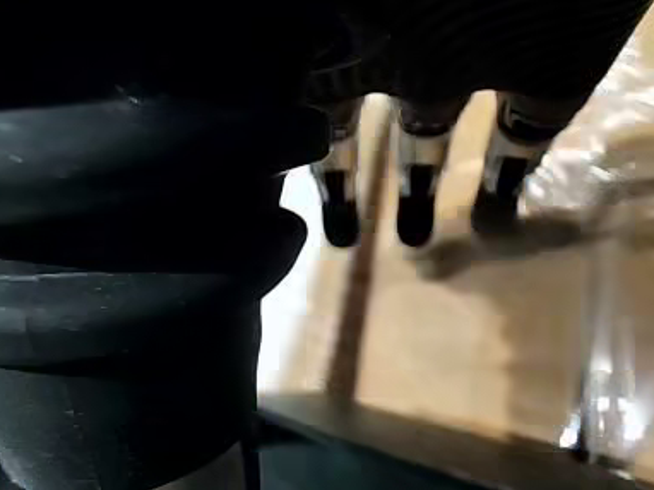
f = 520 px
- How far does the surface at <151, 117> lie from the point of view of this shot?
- 5.3 cm.
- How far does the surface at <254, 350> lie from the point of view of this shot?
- 7.8 cm.
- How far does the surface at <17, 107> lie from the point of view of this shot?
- 5.1 cm.
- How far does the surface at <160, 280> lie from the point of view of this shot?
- 5.9 cm.
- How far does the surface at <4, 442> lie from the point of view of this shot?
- 6.8 cm.
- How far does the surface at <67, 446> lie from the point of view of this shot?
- 6.5 cm.
